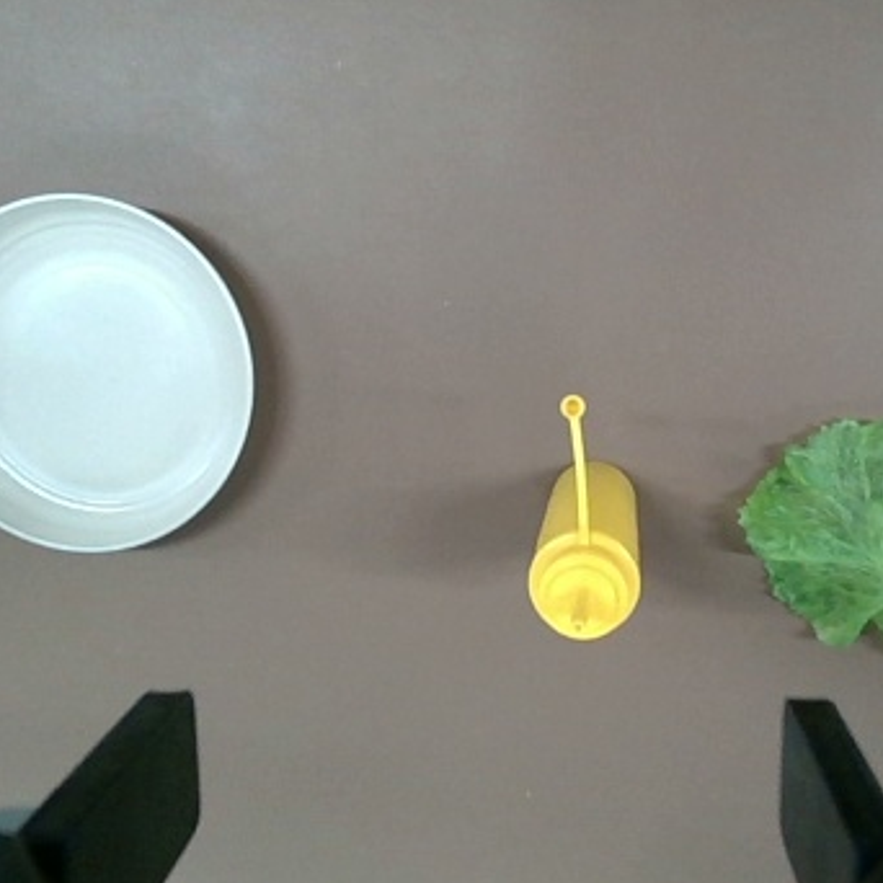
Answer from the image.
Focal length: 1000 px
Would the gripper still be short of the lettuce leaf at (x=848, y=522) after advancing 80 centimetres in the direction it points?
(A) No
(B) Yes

(A)

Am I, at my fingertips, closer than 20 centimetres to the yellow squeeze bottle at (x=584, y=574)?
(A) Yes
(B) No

(B)

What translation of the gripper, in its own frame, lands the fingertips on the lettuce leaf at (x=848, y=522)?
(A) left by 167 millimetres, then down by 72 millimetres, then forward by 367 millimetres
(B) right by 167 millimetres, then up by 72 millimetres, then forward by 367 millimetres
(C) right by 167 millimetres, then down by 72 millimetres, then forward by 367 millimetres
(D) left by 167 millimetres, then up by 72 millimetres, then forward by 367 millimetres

(C)

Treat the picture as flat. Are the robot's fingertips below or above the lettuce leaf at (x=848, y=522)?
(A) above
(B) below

(B)

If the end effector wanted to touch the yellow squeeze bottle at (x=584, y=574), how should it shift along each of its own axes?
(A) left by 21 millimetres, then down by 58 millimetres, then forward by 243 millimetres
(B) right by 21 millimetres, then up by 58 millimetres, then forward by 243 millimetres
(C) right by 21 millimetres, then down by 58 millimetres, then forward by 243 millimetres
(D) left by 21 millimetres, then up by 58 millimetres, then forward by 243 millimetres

(C)

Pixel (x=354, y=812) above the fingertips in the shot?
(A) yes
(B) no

(B)

